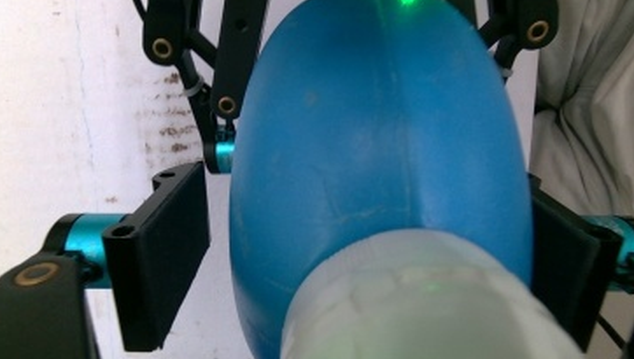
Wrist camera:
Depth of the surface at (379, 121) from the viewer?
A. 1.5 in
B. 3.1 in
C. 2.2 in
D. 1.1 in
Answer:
C
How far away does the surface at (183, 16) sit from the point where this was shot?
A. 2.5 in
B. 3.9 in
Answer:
B
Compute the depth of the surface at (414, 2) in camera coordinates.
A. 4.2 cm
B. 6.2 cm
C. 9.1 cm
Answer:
B
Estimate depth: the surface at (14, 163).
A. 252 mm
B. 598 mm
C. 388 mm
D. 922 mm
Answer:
A
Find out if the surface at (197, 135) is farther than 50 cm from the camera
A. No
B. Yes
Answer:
A
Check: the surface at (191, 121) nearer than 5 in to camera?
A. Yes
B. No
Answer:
B
